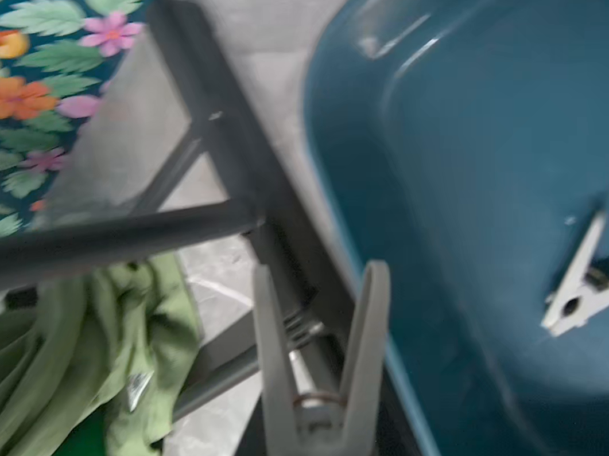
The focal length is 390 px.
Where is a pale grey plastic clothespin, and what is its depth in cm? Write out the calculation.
Pixel: (321, 428)
Edges: (262, 395), (379, 395)
Size in pixels = 379 - 262 = 117 px
True size: about 2.2 cm
Depth = focal length * true size / size in pixels = 390 * 2.2 / 117 = 7.3 cm
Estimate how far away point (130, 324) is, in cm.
38.8
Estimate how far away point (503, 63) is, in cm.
19.1
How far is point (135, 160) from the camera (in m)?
0.437
